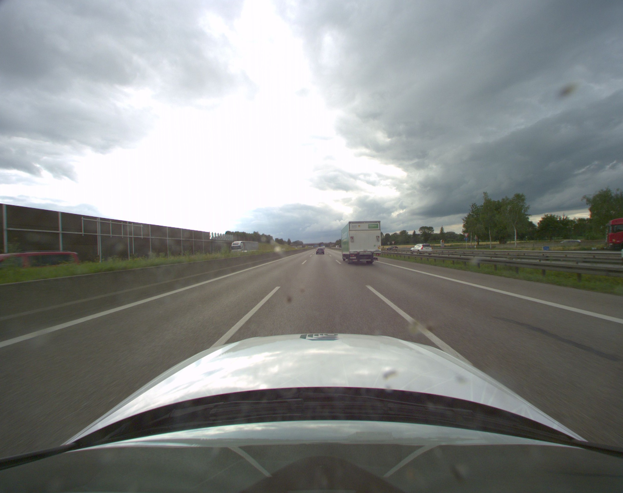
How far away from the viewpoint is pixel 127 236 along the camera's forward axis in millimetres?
38348

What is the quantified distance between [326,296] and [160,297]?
524cm

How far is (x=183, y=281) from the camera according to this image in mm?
10057

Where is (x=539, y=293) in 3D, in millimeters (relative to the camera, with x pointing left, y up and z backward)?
(-6645, -1423, -6937)

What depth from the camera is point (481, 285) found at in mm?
8435

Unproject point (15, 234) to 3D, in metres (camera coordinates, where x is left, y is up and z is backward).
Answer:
(31.58, 1.13, -24.54)

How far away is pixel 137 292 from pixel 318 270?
369 inches

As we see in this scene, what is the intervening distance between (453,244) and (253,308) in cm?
7329

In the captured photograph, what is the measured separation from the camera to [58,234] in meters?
28.6

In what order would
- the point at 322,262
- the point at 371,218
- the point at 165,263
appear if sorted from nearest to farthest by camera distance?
1. the point at 165,263
2. the point at 371,218
3. the point at 322,262

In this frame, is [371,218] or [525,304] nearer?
[525,304]

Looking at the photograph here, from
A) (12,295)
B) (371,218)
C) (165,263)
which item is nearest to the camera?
(12,295)

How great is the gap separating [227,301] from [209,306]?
2.03 ft

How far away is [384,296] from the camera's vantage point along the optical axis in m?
7.00

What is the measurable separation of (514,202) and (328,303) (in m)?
47.7

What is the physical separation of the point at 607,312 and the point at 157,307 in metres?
10.5

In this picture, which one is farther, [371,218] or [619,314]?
[371,218]

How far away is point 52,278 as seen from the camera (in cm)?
537

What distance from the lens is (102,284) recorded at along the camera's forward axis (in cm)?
650

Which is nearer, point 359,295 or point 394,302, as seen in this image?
point 394,302

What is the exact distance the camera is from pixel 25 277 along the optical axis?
5290mm

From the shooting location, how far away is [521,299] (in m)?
6.29

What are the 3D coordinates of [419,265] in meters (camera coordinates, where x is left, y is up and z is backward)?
(-7.94, -1.51, -17.85)
